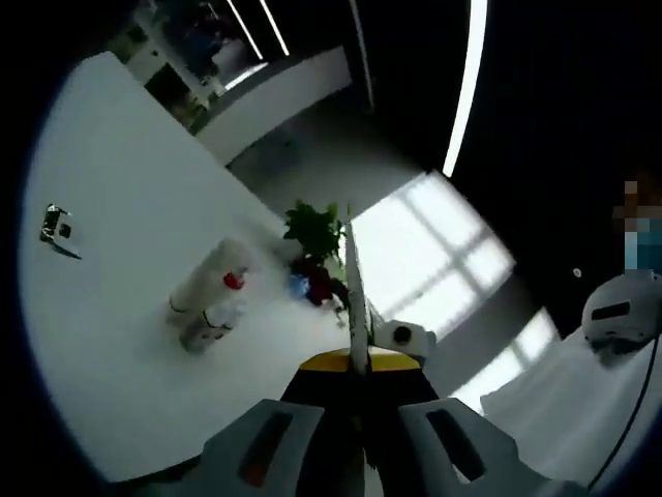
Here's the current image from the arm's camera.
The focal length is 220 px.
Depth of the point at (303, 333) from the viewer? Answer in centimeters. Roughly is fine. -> ~72 centimeters
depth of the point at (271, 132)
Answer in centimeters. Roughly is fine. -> ~307 centimeters
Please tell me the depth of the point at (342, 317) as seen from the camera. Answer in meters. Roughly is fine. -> ~1.45 meters
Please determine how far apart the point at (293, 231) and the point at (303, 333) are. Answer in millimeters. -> ~504 millimeters
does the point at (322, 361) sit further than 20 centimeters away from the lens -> nope
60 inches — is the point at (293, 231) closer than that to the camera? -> yep
